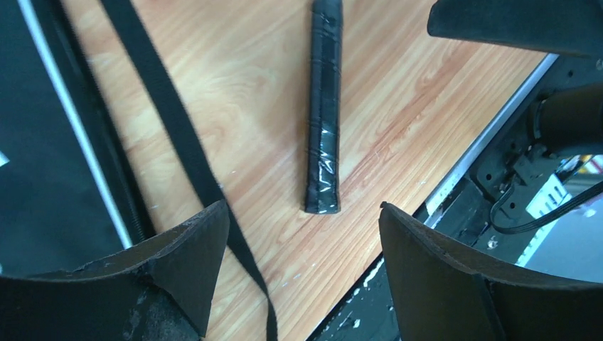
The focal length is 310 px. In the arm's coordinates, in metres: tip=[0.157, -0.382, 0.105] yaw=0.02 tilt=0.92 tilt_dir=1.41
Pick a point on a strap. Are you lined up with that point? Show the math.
Strap: pixel (191, 165)
Going straight down, the gripper lands at: (276, 196)
Offset right in the image ≈ -0.063 m
Offset up in the image ≈ 0.023 m
Image right, in the arm's axes = (cos(yaw), sin(yaw)) = (cos(0.02), sin(0.02)) = (1.000, 0.020)
Image up, in the arm's axes = (-sin(yaw), cos(yaw)) = (-0.020, 1.000)
Move = offset right * image right + offset up * image up = -0.063 * (1.000, 0.020) + 0.023 * (-0.020, 1.000) = (-0.063, 0.022) m
Goal = tip + move = (0.157, -0.382) + (-0.063, 0.022) = (0.094, -0.360) m
Distance to move = sqrt((-0.063)^2 + 0.022^2) = 0.067 m
Lined up (within 0.02 m)? 0.067 >= 0.02, so no
